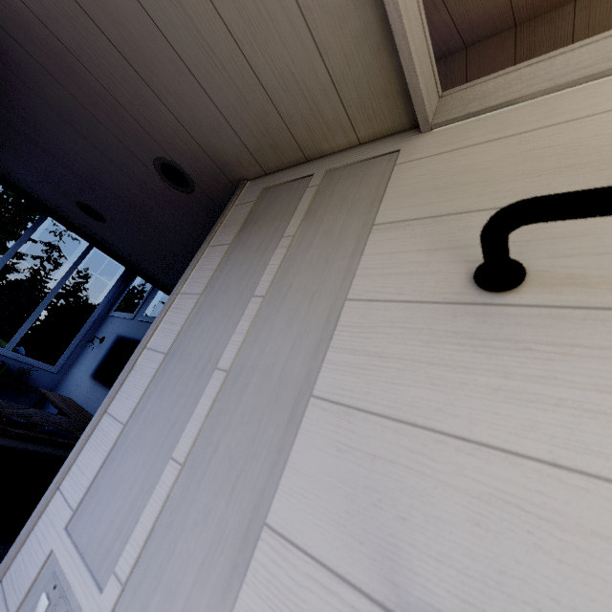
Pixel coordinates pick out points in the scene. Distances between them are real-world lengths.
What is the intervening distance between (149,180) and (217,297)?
107cm

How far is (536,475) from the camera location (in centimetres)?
37

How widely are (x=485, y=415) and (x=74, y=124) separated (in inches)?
77.9

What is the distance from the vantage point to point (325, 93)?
90 centimetres

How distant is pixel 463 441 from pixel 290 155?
1078 mm

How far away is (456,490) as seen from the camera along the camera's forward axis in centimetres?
40

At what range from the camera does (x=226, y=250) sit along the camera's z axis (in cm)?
111

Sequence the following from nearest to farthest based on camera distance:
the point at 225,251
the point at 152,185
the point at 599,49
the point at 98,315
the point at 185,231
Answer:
the point at 599,49
the point at 225,251
the point at 152,185
the point at 185,231
the point at 98,315

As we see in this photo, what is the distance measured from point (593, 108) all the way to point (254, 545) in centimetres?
102

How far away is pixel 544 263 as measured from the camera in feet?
1.62

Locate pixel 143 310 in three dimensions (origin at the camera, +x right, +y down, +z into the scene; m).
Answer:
(-2.90, 0.08, 5.47)

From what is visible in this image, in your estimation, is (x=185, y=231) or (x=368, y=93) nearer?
(x=368, y=93)

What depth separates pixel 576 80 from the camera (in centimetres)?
65

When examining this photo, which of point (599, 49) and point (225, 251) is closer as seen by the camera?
point (599, 49)

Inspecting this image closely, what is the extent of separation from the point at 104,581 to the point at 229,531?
0.33 metres

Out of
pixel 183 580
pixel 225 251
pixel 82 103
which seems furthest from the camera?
pixel 82 103

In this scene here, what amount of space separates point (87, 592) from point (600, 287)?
107 centimetres

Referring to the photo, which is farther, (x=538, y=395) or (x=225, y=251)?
(x=225, y=251)

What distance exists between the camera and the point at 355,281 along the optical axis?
2.27 feet

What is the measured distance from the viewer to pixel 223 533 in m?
0.54

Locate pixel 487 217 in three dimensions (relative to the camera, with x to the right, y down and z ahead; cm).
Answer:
(35, -17, 60)

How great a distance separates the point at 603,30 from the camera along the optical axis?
56.6 inches

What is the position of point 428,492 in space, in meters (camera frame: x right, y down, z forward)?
(0.17, 0.25, 0.41)
